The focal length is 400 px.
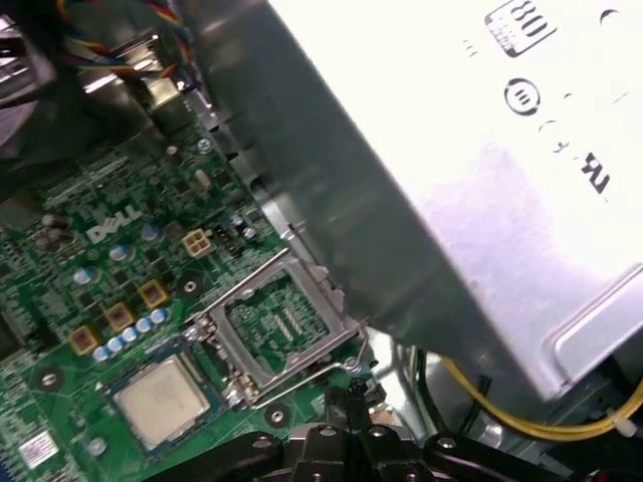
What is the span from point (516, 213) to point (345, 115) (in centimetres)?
3.1

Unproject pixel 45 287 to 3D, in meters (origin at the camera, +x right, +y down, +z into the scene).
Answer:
(-0.130, 0.020, 0.186)

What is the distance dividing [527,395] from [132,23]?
178 millimetres

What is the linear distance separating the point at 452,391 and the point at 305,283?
10.4 centimetres

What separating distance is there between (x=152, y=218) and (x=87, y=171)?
0.039 m

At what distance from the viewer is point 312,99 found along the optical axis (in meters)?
0.072

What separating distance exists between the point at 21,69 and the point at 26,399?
0.464 ft

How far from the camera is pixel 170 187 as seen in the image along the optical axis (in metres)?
0.198

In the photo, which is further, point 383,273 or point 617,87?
point 383,273

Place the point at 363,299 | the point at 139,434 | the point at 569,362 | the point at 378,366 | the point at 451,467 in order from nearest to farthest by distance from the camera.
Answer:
the point at 569,362 → the point at 451,467 → the point at 363,299 → the point at 139,434 → the point at 378,366

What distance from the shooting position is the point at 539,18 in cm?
6.6

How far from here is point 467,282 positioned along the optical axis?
6.1 cm

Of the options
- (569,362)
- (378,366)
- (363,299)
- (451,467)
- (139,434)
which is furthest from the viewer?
(378,366)

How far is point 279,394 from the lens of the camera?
0.192 m

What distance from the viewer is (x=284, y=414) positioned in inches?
7.52

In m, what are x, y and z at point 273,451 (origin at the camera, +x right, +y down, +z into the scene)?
(-0.011, 0.051, 0.098)

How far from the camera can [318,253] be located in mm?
186

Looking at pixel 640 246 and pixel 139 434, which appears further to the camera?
pixel 139 434

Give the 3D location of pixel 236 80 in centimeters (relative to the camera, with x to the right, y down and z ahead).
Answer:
(-2.5, -5.0, 11.9)

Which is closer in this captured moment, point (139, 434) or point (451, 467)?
point (451, 467)

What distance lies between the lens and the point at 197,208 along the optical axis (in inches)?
7.80

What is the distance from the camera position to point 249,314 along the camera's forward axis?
0.640 feet

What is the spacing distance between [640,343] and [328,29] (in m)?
0.209
